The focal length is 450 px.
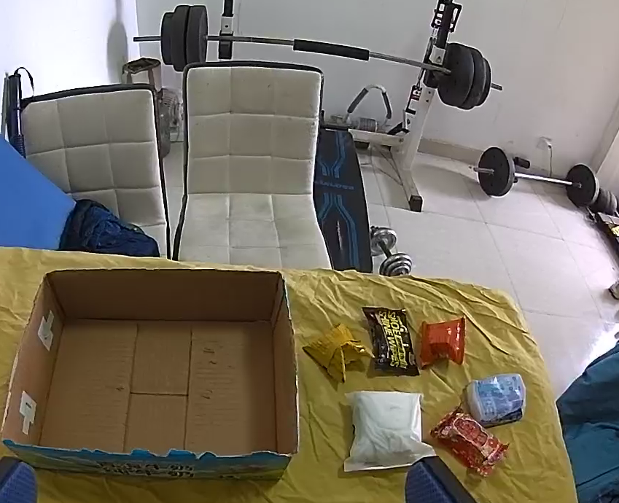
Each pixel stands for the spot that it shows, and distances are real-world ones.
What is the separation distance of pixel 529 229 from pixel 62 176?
2.458 metres

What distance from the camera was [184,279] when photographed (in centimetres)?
61.9

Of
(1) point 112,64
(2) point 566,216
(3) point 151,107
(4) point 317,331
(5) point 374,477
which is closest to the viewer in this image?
(5) point 374,477

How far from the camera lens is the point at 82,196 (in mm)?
1170

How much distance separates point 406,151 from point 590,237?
1.463 metres

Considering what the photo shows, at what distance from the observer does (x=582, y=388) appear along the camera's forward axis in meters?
0.949

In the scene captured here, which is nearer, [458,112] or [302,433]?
[302,433]

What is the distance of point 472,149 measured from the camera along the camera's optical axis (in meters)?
2.830

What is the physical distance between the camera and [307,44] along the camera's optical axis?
1939 mm

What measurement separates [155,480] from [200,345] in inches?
8.56

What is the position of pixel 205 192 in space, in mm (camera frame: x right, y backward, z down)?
(-333, -1435, -196)

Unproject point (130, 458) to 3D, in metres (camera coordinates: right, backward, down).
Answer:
(-0.186, -0.411, 0.218)

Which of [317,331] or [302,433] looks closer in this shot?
[302,433]

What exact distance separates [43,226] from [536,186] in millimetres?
3084

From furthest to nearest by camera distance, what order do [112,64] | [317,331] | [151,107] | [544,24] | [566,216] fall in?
[566,216], [544,24], [112,64], [151,107], [317,331]

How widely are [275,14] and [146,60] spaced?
697 mm

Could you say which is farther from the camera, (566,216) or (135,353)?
(566,216)

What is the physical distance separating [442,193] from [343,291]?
192.3cm

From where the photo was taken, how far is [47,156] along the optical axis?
1068 millimetres

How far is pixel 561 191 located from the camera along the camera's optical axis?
3034mm

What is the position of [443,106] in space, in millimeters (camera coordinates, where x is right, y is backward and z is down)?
(848, -2598, -902)

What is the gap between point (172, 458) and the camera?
0.426m

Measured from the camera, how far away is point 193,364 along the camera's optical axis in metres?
0.620
